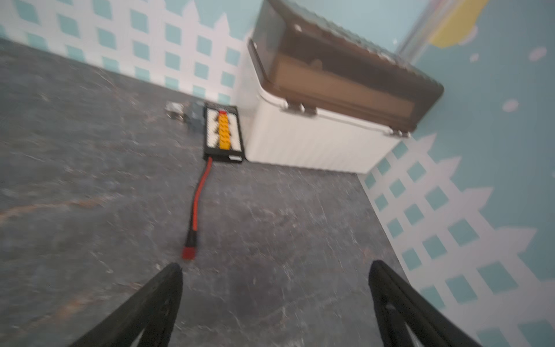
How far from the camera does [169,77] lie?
445 mm

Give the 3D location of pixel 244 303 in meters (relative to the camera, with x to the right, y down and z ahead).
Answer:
(-0.030, 0.138, 0.212)

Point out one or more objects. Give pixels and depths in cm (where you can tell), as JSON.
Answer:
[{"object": "lidded box", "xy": [315, 141], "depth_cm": 34.3}, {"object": "red wire", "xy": [195, 213]}]

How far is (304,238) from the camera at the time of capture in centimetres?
29.6

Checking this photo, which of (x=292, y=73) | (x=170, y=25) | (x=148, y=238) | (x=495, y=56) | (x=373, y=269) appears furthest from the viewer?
(x=170, y=25)

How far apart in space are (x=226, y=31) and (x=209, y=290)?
428mm

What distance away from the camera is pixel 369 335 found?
0.780 ft

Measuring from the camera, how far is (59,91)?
0.306m

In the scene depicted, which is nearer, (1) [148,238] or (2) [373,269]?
(2) [373,269]

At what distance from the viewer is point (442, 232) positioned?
32.6cm

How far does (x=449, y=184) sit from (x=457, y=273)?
0.428 feet

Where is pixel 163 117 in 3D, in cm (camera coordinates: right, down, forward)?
(-19.9, -8.5, 35.3)

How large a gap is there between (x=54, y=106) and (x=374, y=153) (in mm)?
554

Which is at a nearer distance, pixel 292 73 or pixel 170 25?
pixel 292 73

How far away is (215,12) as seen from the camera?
0.374m

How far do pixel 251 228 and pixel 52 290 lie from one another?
194 mm

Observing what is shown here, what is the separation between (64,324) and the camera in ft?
0.516

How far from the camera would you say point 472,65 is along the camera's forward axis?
33.0cm
